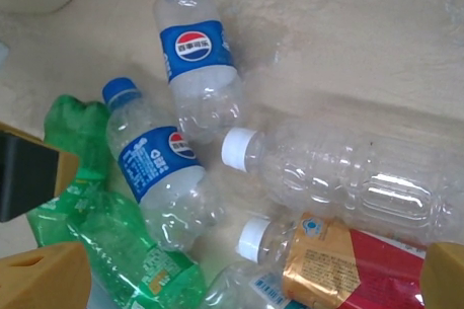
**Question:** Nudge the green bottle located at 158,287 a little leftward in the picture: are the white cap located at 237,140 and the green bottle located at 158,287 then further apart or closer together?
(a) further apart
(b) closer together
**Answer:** (a)

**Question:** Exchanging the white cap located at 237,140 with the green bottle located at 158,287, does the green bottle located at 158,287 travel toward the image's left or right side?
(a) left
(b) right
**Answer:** (b)

